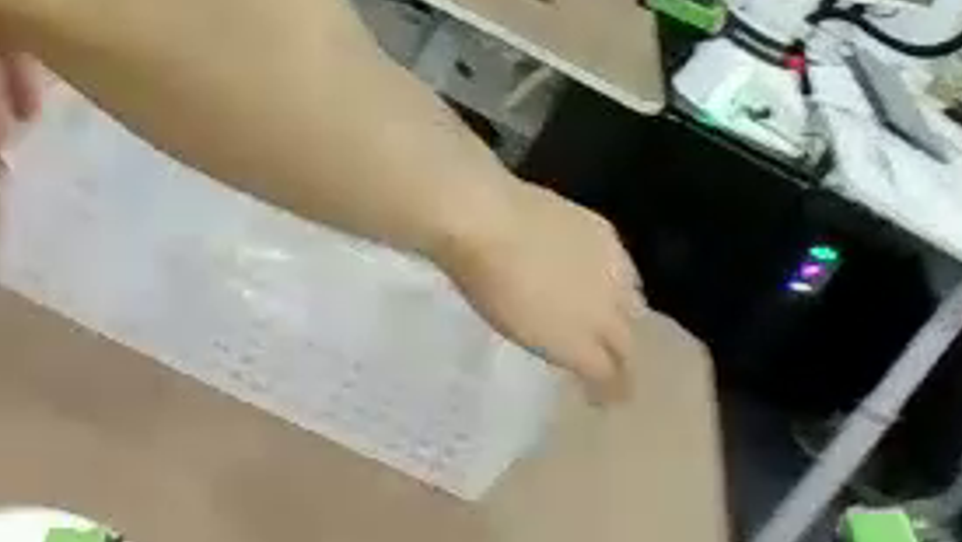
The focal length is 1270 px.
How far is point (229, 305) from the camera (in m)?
0.58
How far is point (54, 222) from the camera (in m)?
0.57
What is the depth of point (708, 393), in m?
0.82
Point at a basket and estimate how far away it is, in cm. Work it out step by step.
Location: (337, 333)
Edge pixels: (8, 174), (542, 436)
Apparent size = √((542 − 8)² + (436 − 174)²) = 595 px
Real size ≈ 28.1 cm
Depth = focal length × real size / apparent size = 1270 × 28.1 / 595 = 60.0 cm
